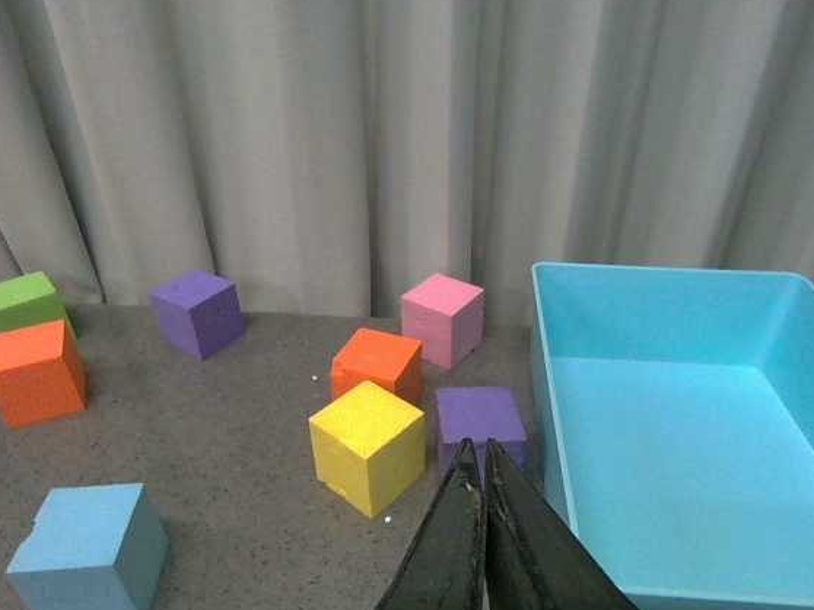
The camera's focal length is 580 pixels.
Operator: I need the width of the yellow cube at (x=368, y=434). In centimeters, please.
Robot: 9 centimeters
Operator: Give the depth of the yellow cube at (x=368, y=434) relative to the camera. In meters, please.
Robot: 0.40 meters
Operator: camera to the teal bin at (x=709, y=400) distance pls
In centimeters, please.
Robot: 52 centimeters
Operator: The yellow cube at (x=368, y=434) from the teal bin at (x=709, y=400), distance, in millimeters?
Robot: 321 millimeters
